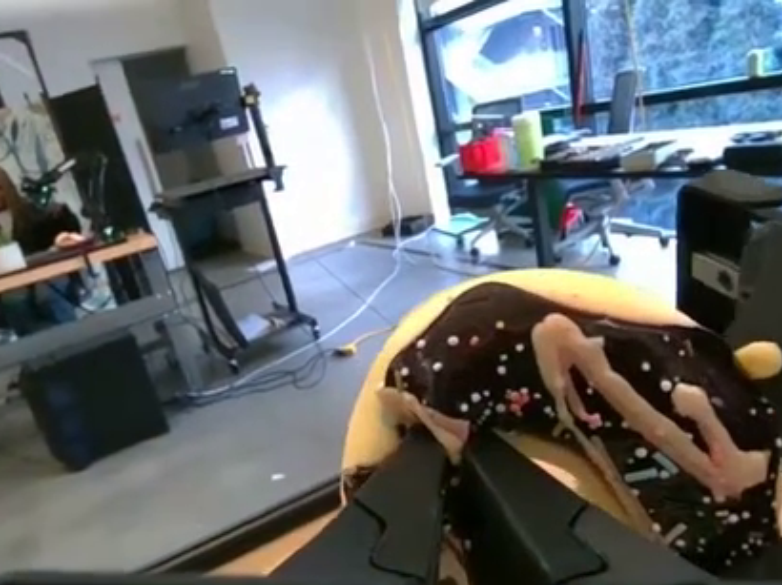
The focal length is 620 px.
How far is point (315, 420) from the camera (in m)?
2.739
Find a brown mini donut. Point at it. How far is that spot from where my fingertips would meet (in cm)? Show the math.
Where the fingertips would meet: pixel (431, 457), depth ≈ 11.0 cm
Brown mini donut: pixel (544, 355), depth ≈ 10.0 cm
Ahead = object depth - fingertip depth = 10.0 - 11.0 = -1.0 cm
Right of the fingertips ≈ 1.8 cm
Down from the fingertips ≈ -1.8 cm
Straight-line distance = √(ahead² + right² + down²) = √((-1.0)² + 1.8² + (-1.8)²) = 2.7 cm
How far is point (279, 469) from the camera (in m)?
2.379
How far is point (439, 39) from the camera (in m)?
5.056
